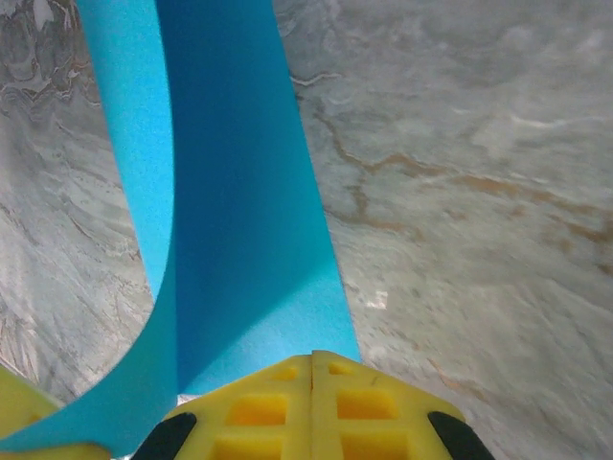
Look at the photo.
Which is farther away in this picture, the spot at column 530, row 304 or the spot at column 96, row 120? spot at column 96, row 120
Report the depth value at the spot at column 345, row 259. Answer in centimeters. 10.7
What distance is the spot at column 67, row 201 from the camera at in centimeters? 22.0
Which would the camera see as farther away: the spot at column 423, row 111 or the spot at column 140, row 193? spot at column 140, row 193
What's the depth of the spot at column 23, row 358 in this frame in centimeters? 40.2
